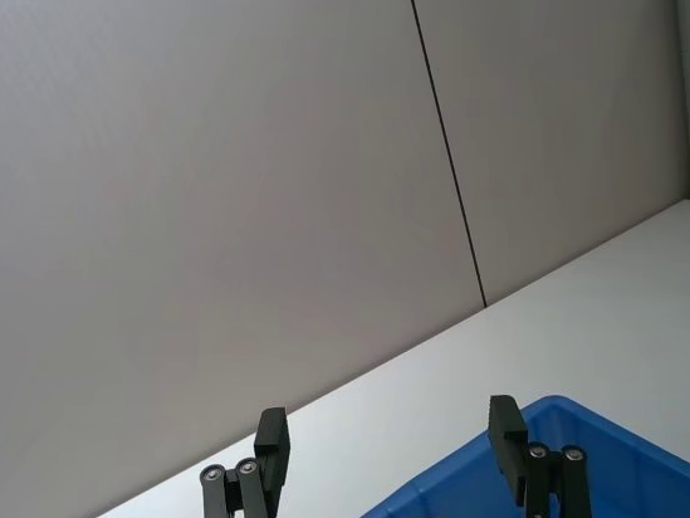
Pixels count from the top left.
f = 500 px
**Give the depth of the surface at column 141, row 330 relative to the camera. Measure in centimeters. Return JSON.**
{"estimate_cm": 46.8}

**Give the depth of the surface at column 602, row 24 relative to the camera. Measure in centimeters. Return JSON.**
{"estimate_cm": 63.7}

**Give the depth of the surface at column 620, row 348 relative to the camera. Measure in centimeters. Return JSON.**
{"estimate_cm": 48.2}

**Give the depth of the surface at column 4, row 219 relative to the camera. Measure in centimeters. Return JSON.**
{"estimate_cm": 41.8}

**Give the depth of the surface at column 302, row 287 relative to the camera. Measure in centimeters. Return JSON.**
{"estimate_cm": 53.3}

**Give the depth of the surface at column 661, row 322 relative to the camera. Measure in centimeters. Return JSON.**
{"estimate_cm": 50.1}

